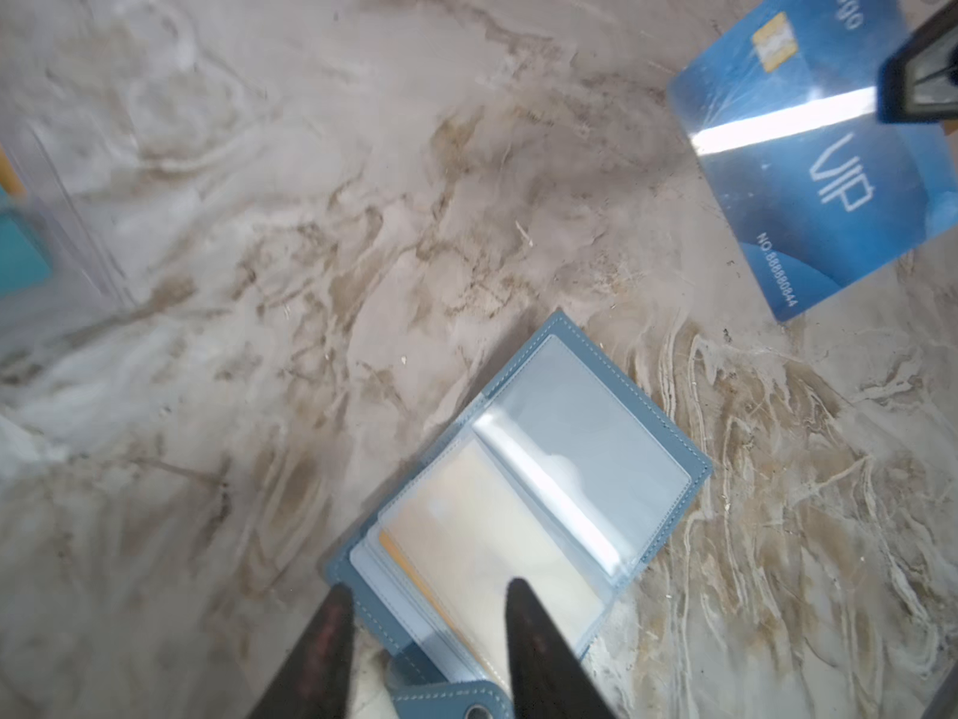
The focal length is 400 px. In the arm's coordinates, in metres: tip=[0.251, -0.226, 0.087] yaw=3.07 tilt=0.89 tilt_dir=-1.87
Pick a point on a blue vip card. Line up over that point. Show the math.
Blue vip card: pixel (837, 188)
Where the gripper would land: (385, 583)
Offset right in the image ~ 0.115 m
Offset up in the image ~ 0.103 m
Image right, in the arm's axes = (cos(yaw), sin(yaw)) = (cos(3.07), sin(3.07)) = (-0.997, 0.072)
Image up, in the arm's axes = (-sin(yaw), cos(yaw)) = (-0.072, -0.997)
Move = offset right * image right + offset up * image up = 0.115 * (-0.997, 0.072) + 0.103 * (-0.072, -0.997) = (-0.122, -0.094) m
Target = tip + move = (0.251, -0.226) + (-0.122, -0.094) = (0.129, -0.320) m
Length of the move = sqrt((-0.122)**2 + (-0.094)**2) = 0.154 m
Lined up before moving (within 0.02 m)? 0.154 >= 0.02, so no
